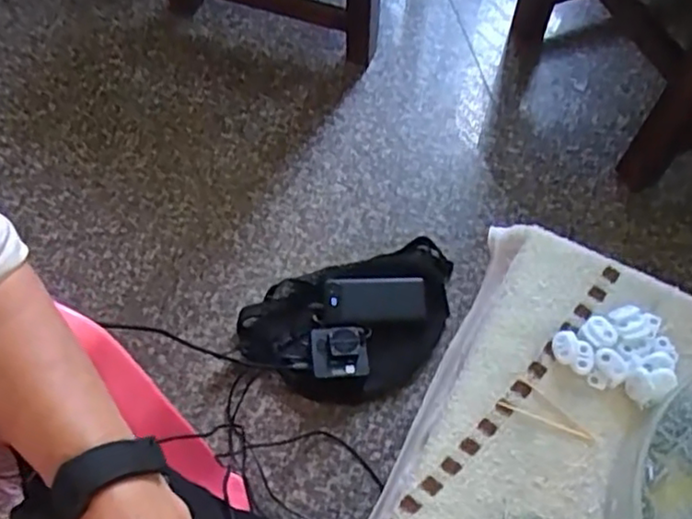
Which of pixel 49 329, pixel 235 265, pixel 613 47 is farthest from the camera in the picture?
pixel 613 47

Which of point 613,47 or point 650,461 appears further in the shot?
point 613,47

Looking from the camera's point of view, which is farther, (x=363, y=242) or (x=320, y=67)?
(x=320, y=67)

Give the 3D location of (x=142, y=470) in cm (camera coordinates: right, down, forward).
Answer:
(-10.8, 11.2, 35.1)

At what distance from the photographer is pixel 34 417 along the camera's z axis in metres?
0.36

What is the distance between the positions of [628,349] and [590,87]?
840mm

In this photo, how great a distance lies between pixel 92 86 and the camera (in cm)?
116.9

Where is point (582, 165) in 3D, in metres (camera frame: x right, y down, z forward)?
(0.390, -0.155, 1.084)

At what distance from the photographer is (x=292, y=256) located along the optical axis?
1024 mm

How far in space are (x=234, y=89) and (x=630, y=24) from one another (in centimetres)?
68.8

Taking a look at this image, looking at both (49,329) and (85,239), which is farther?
(85,239)

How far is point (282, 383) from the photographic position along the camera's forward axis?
3.083ft

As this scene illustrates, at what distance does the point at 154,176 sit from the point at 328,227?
12.08 inches

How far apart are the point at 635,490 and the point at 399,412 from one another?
1.759 feet

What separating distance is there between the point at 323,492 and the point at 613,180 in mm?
671

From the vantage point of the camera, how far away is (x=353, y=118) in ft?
3.73

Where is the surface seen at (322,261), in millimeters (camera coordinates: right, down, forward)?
(-36, 4, 1018)

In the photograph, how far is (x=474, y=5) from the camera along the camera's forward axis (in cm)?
128.2

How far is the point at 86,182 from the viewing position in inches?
42.55

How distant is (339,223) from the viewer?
1055 mm

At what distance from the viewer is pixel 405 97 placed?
1.17 metres

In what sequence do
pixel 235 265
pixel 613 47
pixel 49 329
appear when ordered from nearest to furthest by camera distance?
pixel 49 329 → pixel 235 265 → pixel 613 47

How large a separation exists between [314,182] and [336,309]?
0.781 feet
